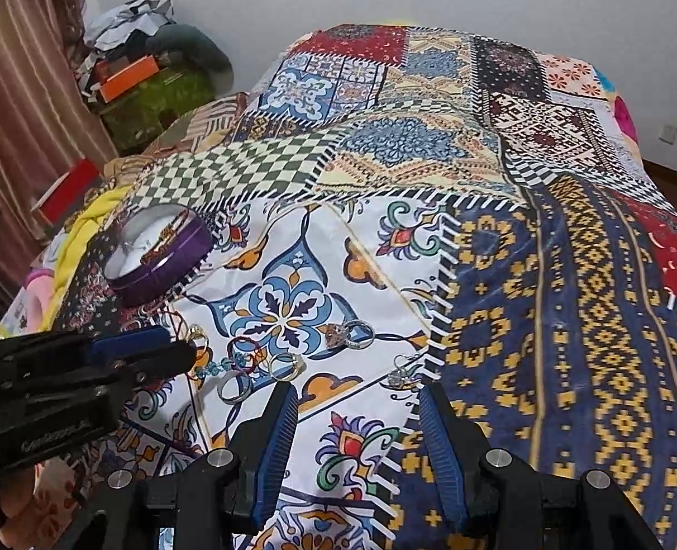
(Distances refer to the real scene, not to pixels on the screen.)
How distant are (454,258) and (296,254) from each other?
0.11 metres

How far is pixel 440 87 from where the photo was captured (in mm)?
525

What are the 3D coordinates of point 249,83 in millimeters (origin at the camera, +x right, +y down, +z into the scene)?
(-463, -1003, 1557)

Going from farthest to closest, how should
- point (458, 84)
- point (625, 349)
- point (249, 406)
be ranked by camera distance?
point (458, 84), point (249, 406), point (625, 349)

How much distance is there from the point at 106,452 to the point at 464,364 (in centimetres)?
22.8

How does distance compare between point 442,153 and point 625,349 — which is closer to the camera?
point 625,349

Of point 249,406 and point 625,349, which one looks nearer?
point 625,349

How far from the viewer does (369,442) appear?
0.16 metres

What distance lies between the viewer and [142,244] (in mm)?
288

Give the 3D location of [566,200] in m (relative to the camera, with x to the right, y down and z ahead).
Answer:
(0.157, -0.056, 0.199)

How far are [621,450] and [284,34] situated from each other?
1.73m

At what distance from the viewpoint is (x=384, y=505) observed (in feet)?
0.40

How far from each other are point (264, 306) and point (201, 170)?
0.704 feet

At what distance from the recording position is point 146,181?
0.37 m

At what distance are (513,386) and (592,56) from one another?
1.54 m

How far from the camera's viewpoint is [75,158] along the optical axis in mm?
1322

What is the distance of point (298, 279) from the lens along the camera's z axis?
0.24 meters

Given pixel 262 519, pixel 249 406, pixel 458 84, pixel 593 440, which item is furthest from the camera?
pixel 458 84

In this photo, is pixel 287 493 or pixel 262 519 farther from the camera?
pixel 287 493

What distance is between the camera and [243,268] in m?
0.26

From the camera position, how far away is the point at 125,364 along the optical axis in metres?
0.14

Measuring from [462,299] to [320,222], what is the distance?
110 millimetres

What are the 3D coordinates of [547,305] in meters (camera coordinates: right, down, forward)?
(0.104, 0.013, 0.150)
